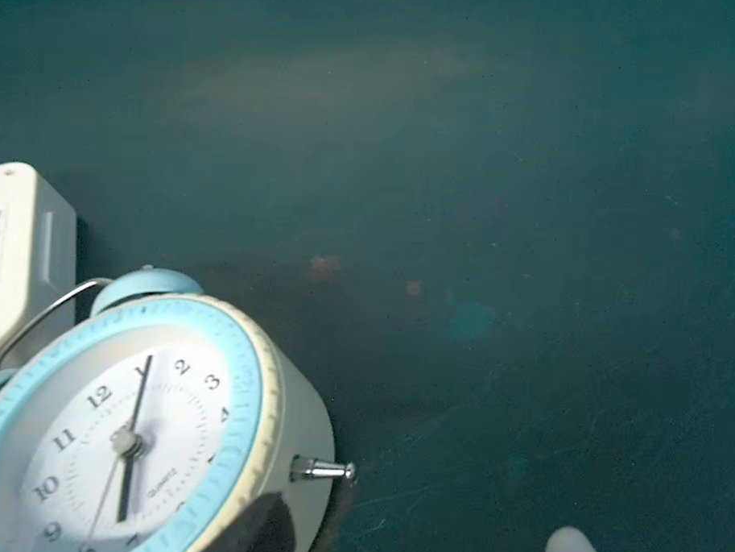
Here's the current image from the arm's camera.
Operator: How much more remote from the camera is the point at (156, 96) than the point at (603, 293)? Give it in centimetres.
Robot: About 13cm.
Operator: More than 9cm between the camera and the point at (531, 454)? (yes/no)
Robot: Yes.
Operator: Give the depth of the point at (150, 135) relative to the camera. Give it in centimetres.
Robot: About 33cm.
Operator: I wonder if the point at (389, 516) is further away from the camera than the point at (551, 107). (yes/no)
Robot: No.
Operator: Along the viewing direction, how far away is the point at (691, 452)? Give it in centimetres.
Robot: About 18cm.
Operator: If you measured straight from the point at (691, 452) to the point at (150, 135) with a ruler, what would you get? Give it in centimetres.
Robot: About 31cm.
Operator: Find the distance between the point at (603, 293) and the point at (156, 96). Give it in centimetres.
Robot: About 28cm.
